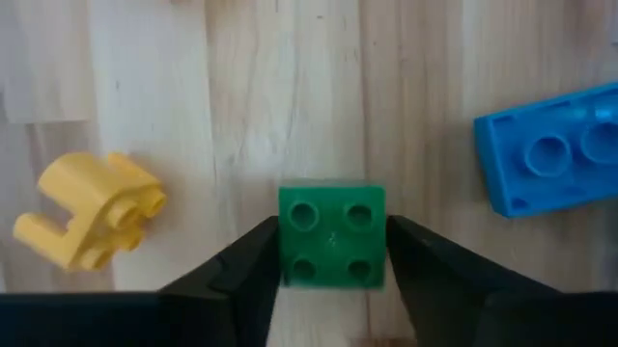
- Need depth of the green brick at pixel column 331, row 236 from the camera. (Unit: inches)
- Roughly 3.6 in.
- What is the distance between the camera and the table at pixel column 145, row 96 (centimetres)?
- The camera is 11.4 cm from the table at pixel column 145, row 96.
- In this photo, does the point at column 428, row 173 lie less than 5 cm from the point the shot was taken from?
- no
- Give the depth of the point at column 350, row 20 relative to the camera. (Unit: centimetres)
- The depth is 10.5 cm.
